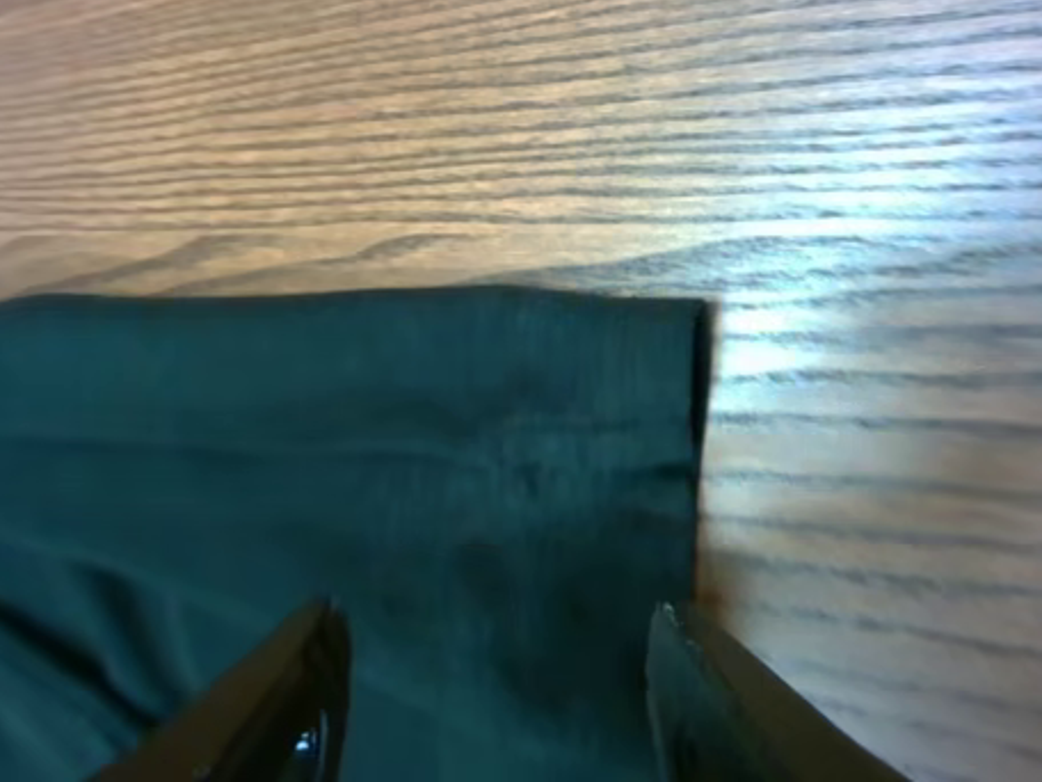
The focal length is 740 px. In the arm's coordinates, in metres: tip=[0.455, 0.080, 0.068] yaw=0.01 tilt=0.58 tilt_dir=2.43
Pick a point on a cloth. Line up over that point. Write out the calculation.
Cloth: pixel (87, 474)
Where the gripper would land: (650, 510)
Offset right in the image ≈ -0.189 m
Offset up in the image ≈ -0.010 m, ignoring height (the point only appears above the landing spot because of the viewpoint)
Image right, in the arm's axes = (cos(yaw), sin(yaw)) = (cos(0.01), sin(0.01)) = (1.000, 0.010)
Image up, in the arm's axes = (-sin(yaw), cos(yaw)) = (-0.010, 1.000)
Move = offset right * image right + offset up * image up = -0.189 * (1.000, 0.010) + (-0.010) * (-0.010, 1.000) = (-0.189, -0.012) m
Goal = tip + move = (0.455, 0.080) + (-0.189, -0.012) = (0.266, 0.068) m
Distance to move = sqrt((-0.189)^2 + (-0.012)^2) = 0.189 m
Lined up already (within 0.02 m)? 0.189 >= 0.02, so no
